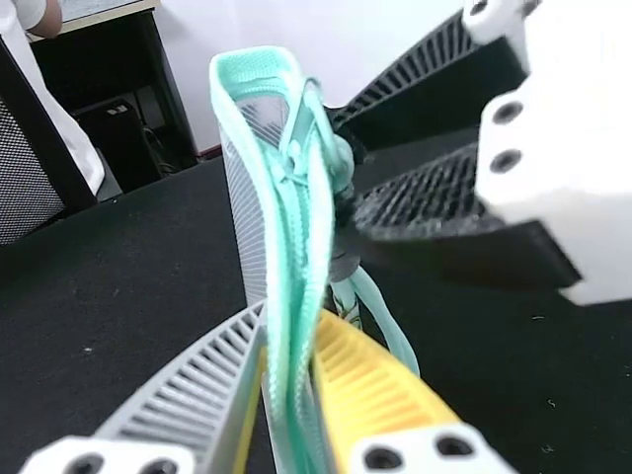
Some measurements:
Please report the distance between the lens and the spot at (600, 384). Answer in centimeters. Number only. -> 26.3
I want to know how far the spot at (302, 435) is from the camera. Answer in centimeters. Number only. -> 10.4
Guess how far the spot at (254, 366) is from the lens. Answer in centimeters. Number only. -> 9.9
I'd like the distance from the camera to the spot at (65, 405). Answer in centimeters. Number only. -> 31.6
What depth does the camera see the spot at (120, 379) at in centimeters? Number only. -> 32.4
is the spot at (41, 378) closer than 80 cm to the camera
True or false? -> True
